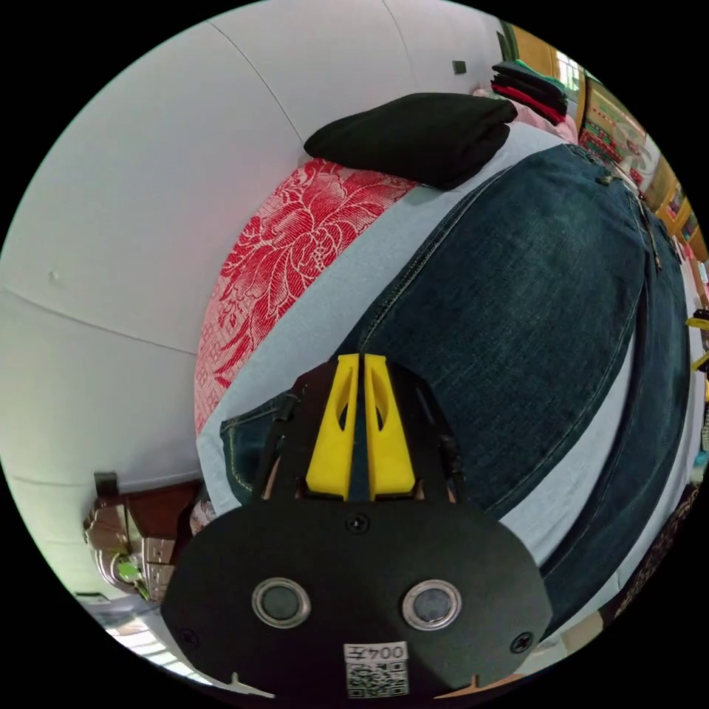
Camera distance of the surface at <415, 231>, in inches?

~12.0 inches

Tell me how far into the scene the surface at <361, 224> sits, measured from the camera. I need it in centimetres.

~34.2 centimetres

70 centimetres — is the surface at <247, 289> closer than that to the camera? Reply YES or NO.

YES

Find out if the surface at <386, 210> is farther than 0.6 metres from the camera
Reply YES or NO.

NO

